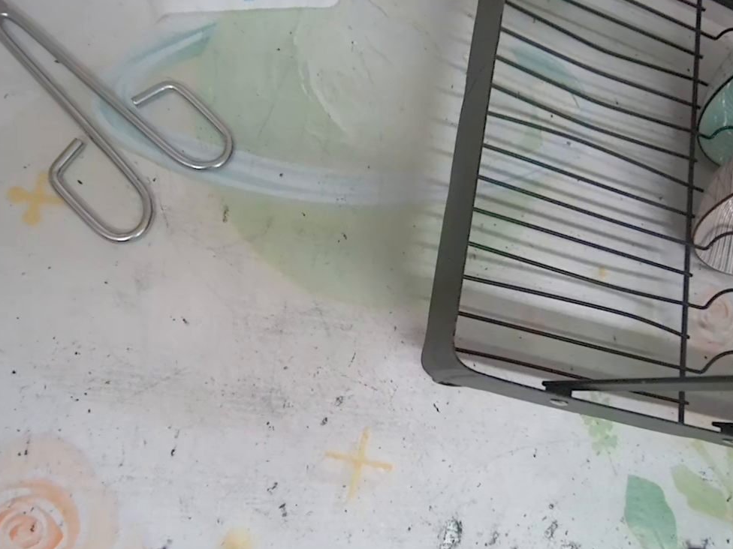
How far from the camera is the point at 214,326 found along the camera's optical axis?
25.2cm

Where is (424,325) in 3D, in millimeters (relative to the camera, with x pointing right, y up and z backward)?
(32, -26, -269)

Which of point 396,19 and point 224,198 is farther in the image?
point 396,19

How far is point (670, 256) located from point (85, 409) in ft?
1.080

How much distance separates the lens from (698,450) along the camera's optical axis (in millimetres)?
281

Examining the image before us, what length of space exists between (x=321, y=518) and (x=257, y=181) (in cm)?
15.9

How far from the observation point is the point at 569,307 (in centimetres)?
28.5

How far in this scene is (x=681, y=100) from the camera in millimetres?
326

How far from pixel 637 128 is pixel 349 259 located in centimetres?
21.0

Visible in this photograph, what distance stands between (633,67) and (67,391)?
0.367 metres

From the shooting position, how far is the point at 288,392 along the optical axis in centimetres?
25.1

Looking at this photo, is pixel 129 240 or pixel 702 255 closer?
pixel 129 240

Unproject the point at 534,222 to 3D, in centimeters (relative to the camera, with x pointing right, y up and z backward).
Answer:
(10.1, 2.9, -29.2)

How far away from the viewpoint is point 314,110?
0.283 meters

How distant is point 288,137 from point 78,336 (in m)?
0.131

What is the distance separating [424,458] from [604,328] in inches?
5.14

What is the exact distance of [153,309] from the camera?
0.249m

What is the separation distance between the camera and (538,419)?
0.881ft

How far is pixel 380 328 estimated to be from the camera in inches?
10.41

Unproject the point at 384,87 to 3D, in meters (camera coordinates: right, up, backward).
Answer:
(0.012, 0.099, -0.293)

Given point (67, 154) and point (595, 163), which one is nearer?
point (67, 154)
